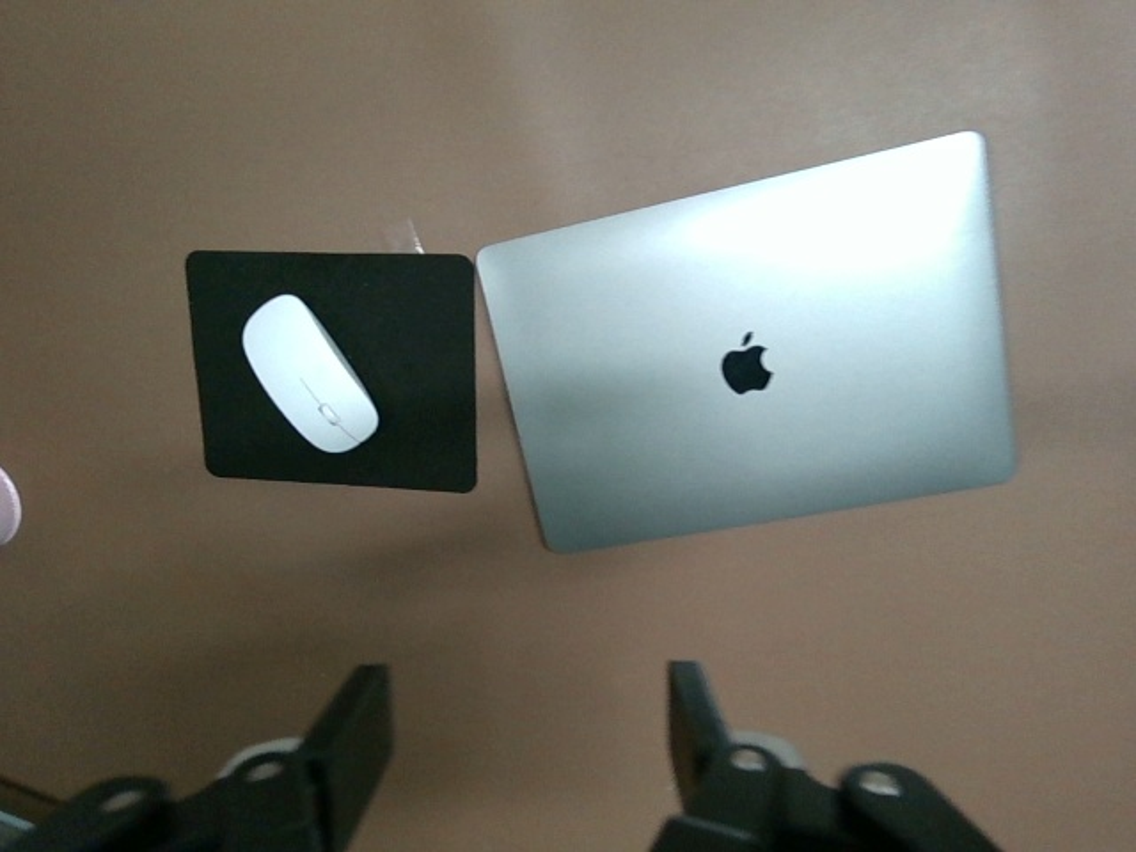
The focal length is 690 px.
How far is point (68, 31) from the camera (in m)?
0.448
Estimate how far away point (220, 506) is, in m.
0.512
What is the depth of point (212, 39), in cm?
43.7
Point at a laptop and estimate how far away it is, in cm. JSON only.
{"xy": [778, 347], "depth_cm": 42.7}
